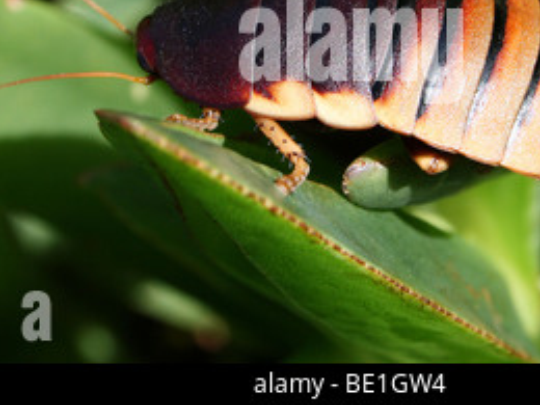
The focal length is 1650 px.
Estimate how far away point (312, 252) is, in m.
0.103
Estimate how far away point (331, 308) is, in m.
0.110
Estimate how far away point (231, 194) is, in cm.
9.8
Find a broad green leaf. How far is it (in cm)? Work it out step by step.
Pixel: (339, 254)
Opposite edges: (98, 113), (530, 354)
Span in the image = √((530 − 98)² + (354 − 113)²) = 495 px
Physical span ≈ 3.2 cm
Distance = focal length × physical span ÷ span in the image = 1650 × 3.2 ÷ 495 = 10.7 cm
